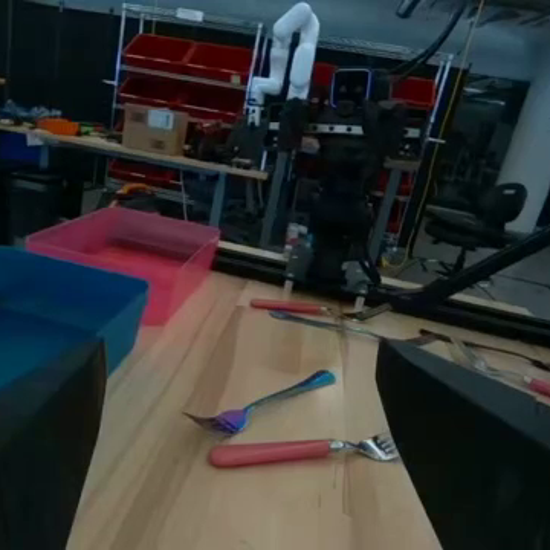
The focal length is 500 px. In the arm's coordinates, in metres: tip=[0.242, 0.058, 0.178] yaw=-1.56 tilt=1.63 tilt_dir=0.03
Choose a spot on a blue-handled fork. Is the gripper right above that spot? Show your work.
Blue-handled fork: pixel (231, 420)
Where the gripper would land: below the image
Offset right in the image ~ 0.036 m
Offset up in the image ~ 0.257 m
Image right, in the arm's axes = (cos(yaw), sin(yaw)) = (cos(-1.56), sin(-1.56)) = (0.011, -1.000)
Image up, in the arm's axes = (-sin(yaw), cos(yaw)) = (1.000, 0.011)
Move = offset right * image right + offset up * image up = 0.036 * (0.011, -1.000) + 0.257 * (1.000, 0.011) = (0.257, -0.033) m
Goal = tip + move = (0.242, 0.058) + (0.257, -0.033) = (0.499, 0.025) m
Length of the move = sqrt(0.257**2 + (-0.033)**2) = 0.259 m
Lined up (within 0.02 m)? 0.259 >= 0.02, so no
